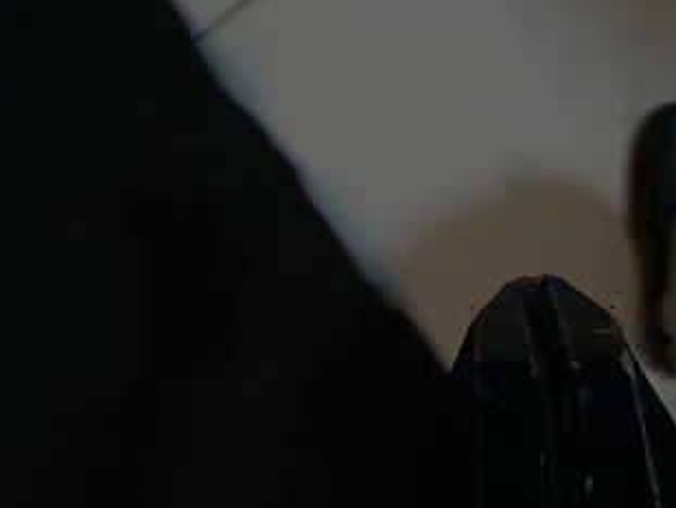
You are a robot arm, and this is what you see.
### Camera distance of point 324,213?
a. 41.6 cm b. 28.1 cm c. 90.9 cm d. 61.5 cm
d

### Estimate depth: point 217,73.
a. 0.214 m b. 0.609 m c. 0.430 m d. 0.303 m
b

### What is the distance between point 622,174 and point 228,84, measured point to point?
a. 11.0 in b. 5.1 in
a

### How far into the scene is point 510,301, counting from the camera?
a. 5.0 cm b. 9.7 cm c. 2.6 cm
b

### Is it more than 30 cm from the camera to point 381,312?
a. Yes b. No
a

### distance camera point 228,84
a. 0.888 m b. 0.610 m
b

